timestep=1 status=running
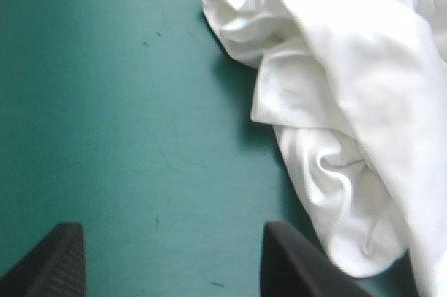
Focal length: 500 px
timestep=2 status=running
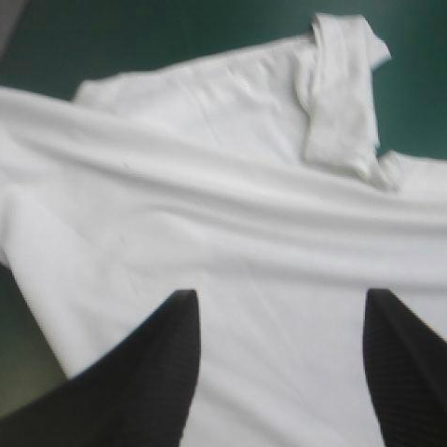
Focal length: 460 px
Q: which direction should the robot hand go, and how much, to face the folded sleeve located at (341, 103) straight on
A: That's 2.4 inches right and 0.1 inches up.
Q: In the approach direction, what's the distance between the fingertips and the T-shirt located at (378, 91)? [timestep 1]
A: Estimated 6.8 inches.
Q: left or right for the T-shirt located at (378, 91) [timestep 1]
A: Right.
